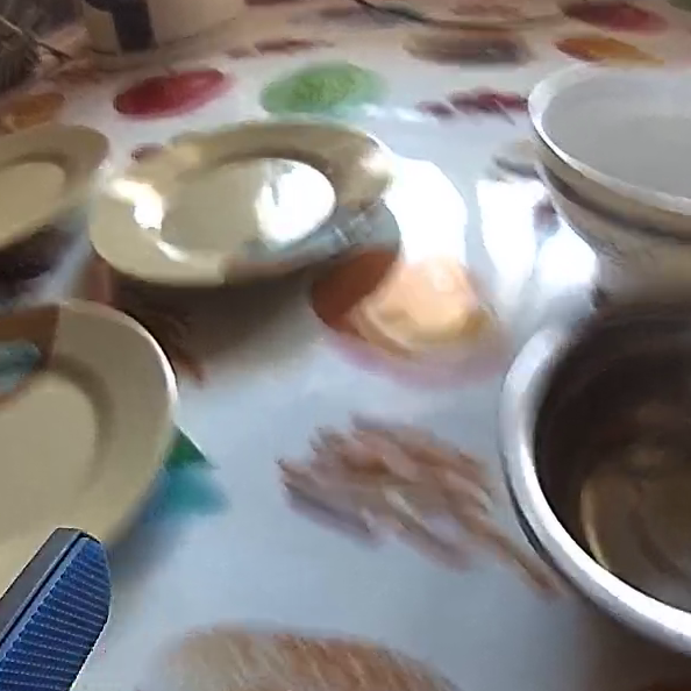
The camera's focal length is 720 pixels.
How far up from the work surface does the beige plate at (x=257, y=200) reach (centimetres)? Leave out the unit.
1.7
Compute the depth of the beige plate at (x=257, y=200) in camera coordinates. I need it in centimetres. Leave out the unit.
33.6
